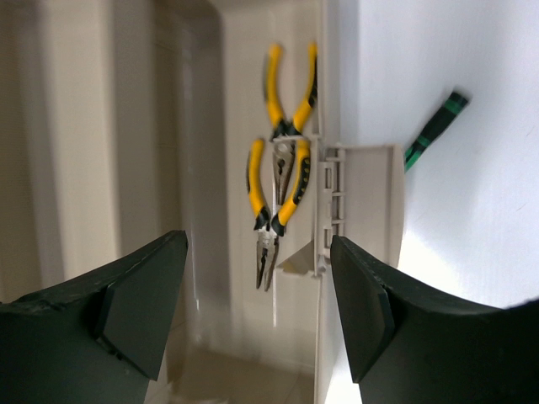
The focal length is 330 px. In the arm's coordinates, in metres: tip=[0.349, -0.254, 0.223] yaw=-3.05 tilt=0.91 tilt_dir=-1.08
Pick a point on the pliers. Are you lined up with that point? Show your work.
Pliers: at (287, 139)
Going straight down, the gripper lands at: (320, 220)
Gap right in the picture ≈ -0.064 m
Gap up in the picture ≈ 0.070 m
Picture right, in the arm's axes = (cos(yaw), sin(yaw)) = (cos(-3.05), sin(-3.05)) = (-0.996, -0.091)
Picture up, in the arm's axes = (-sin(yaw), cos(yaw)) = (0.091, -0.996)
Move = gap right * picture right + gap up * picture up = -0.064 * (-0.996, -0.091) + 0.070 * (0.091, -0.996) = (0.070, -0.064) m
New position = tip + move = (0.349, -0.254) + (0.070, -0.064) = (0.419, -0.318) m
Length of the move = sqrt(0.070^2 + (-0.064)^2) = 0.095 m
Lined up (within 0.02 m)? 0.095 >= 0.02, so no
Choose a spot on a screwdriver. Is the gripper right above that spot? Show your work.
Screwdriver: at (453, 105)
Going straight down, the gripper lands at: (320, 220)
Gap right in the picture ≈ 0.084 m
Gap up in the picture ≈ 0.092 m
Picture right, in the arm's axes = (cos(yaw), sin(yaw)) = (cos(-3.05), sin(-3.05)) = (-0.996, -0.091)
Picture up, in the arm's axes = (-sin(yaw), cos(yaw)) = (0.091, -0.996)
Move = gap right * picture right + gap up * picture up = 0.084 * (-0.996, -0.091) + 0.092 * (0.091, -0.996) = (-0.075, -0.099) m
New position = tip + move = (0.349, -0.254) + (-0.075, -0.099) = (0.274, -0.353) m
Length of the move = sqrt((-0.075)^2 + (-0.099)^2) = 0.124 m
Lined up (within 0.02 m)? 0.124 >= 0.02, so no
